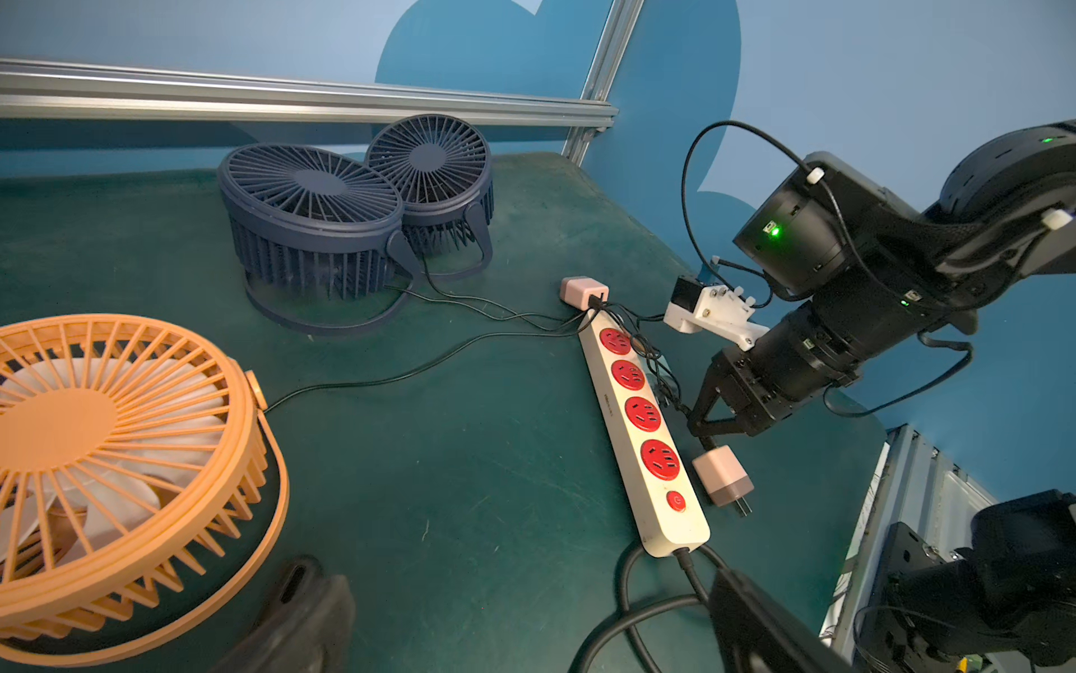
The power strip @ [667, 510] has a width of 2.0 in.
Tip to tip, the power strip @ [667, 510] measures about 8.3 in.
